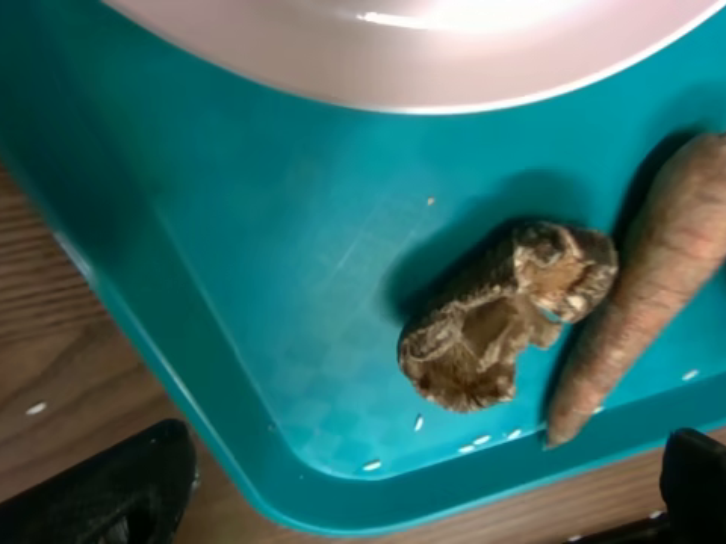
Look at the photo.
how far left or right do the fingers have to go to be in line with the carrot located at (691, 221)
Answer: Right: 7.0 centimeters
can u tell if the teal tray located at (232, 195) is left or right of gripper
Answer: Left
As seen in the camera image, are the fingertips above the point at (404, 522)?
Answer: Yes
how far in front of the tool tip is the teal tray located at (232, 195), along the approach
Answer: Roughly 4.9 centimeters
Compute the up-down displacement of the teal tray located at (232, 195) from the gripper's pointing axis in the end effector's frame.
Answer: Up: 3.5 centimeters
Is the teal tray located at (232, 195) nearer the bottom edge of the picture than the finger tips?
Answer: No
